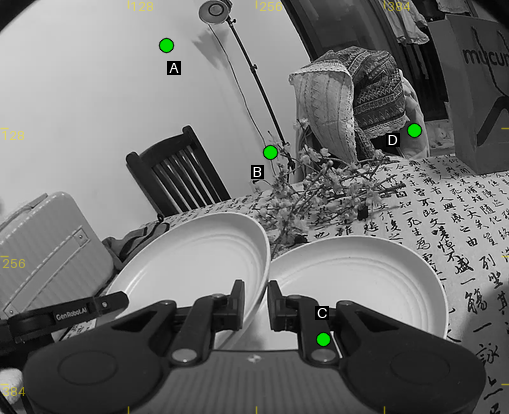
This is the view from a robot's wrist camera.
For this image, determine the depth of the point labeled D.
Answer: ~739 millimeters
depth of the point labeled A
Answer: ~917 millimeters
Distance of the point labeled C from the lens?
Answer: ~64 millimeters
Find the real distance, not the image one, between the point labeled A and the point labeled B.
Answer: ~1056 millimeters
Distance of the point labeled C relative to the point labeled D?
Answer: ~1022 millimeters
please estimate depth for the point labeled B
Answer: ~1683 millimeters
